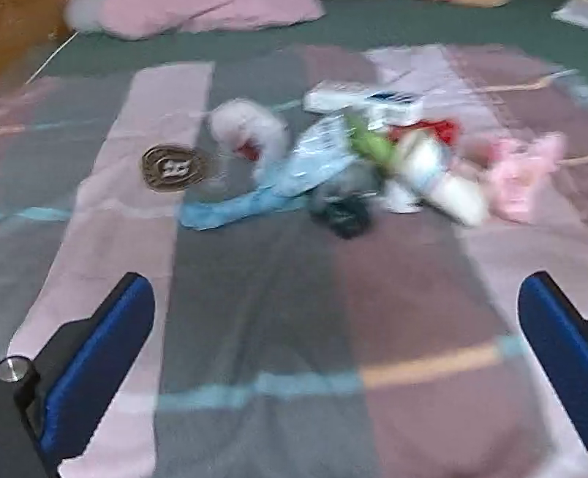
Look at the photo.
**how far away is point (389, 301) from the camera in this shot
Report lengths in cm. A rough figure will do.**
34cm

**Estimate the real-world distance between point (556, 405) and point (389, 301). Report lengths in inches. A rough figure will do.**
6in

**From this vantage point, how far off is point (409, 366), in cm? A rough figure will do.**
30cm

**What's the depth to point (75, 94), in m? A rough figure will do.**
0.65m

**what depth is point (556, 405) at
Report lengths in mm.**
262mm

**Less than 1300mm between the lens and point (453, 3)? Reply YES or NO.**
YES

